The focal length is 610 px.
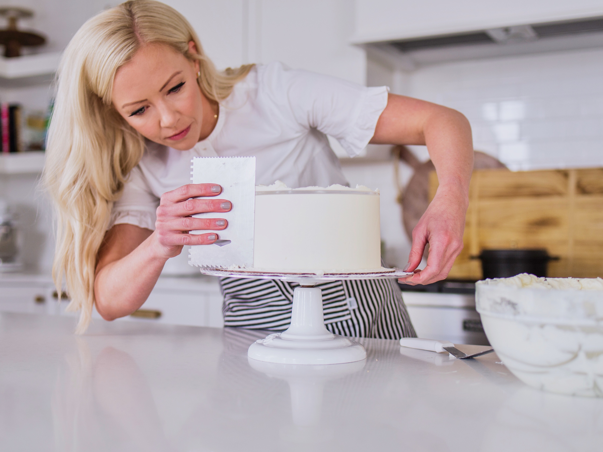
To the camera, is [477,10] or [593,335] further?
[477,10]

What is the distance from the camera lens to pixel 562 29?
2.14 metres

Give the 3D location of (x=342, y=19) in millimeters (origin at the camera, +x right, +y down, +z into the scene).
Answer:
(157, -802, 2367)

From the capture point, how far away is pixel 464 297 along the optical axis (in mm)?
2013

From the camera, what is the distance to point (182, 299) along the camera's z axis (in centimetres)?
239

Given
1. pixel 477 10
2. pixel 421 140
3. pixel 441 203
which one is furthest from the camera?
pixel 477 10

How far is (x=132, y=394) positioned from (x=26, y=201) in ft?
10.2

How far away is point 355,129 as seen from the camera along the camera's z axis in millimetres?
1202

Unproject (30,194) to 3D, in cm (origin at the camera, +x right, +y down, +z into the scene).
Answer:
(-150, -17, 334)

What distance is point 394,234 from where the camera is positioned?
2659 millimetres

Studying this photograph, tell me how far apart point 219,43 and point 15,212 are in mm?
1455

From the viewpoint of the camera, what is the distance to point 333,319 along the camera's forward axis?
115cm

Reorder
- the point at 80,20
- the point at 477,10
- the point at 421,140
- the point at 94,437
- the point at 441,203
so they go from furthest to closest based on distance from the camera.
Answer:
the point at 80,20 > the point at 477,10 > the point at 421,140 > the point at 441,203 > the point at 94,437

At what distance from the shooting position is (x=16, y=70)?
305cm

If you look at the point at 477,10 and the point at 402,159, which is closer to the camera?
the point at 477,10

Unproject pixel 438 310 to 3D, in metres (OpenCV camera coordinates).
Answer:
(0.46, 0.28, 2.05)

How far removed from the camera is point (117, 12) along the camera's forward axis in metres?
1.11

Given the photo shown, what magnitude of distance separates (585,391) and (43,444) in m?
0.50

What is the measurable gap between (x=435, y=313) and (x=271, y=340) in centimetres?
132

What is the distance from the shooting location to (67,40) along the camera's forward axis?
3373mm

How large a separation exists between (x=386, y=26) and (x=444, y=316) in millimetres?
1044

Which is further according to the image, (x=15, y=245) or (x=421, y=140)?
(x=15, y=245)

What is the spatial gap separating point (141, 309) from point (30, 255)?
1.30 m
